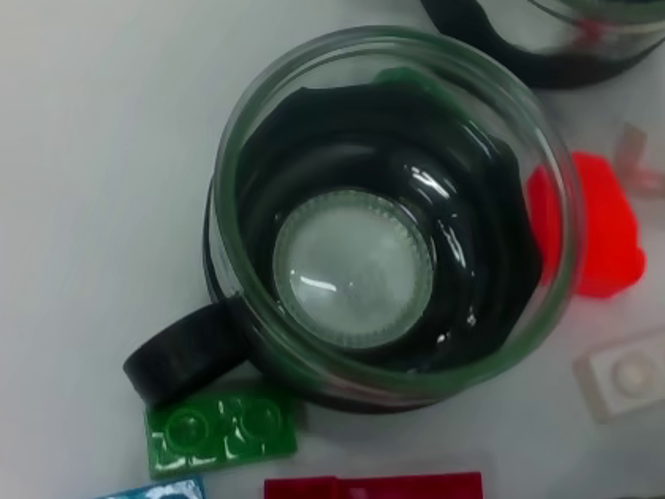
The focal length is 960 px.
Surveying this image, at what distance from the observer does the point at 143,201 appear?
0.23 m

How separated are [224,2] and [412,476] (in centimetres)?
12.7

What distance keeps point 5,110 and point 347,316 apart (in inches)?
3.67

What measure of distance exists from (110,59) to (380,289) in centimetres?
8.6

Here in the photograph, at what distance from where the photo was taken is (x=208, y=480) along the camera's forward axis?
0.692 ft

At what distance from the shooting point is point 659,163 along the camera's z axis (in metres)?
0.25

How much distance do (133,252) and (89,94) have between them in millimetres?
41

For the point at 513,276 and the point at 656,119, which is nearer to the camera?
the point at 513,276

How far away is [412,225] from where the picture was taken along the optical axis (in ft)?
0.78

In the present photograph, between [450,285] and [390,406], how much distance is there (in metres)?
0.04

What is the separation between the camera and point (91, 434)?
20.9cm

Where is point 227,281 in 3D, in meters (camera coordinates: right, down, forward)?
(-0.021, 0.006, 0.191)

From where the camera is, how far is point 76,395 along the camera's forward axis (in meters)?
0.21

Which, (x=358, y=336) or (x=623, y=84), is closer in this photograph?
(x=358, y=336)

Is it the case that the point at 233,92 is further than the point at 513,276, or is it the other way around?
the point at 233,92

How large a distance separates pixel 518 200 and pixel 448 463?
0.06 m

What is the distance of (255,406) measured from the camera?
21.3cm

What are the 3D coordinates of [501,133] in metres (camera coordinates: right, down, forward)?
(0.037, -0.026, 0.212)

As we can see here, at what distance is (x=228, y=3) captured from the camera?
0.815 ft

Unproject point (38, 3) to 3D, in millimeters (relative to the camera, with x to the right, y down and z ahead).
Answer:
(-71, -59, 238)

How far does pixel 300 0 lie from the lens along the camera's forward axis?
25.3 cm
